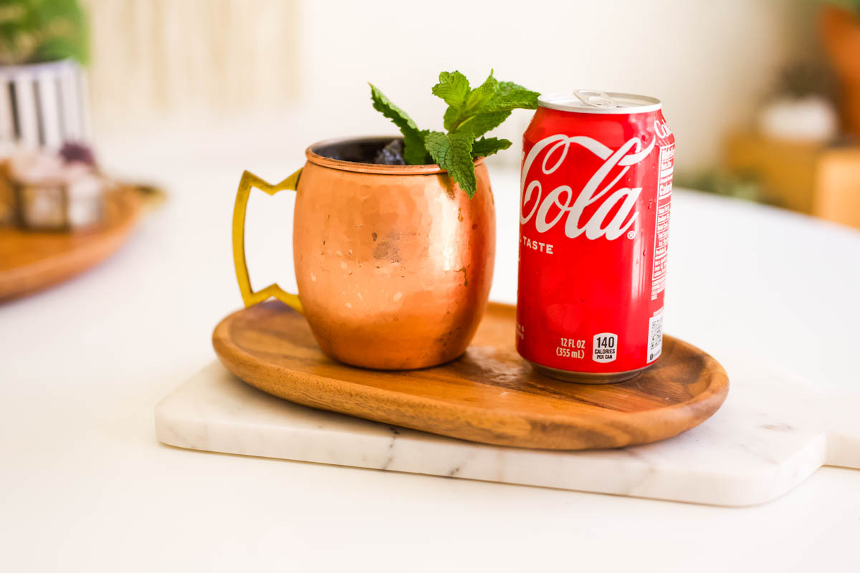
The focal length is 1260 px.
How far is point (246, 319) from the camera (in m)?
0.615
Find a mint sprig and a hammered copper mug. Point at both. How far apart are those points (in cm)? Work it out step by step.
Mint sprig: at (459, 124), depth ≈ 54.8 cm
Hammered copper mug: at (380, 256), depth ≈ 53.3 cm
Difference across the image ≈ 6.7 cm
Depth difference = 54.8 - 53.3 = 1.5 cm
Distance = sqrt(difference across the image^2 + depth difference^2) = sqrt(6.7^2 + 1.5^2) = 6.9 cm
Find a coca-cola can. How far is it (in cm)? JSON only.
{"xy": [593, 235], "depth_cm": 51.8}
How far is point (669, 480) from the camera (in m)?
0.498
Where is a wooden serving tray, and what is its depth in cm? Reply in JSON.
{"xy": [474, 387], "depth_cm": 54.6}
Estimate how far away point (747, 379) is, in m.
0.569
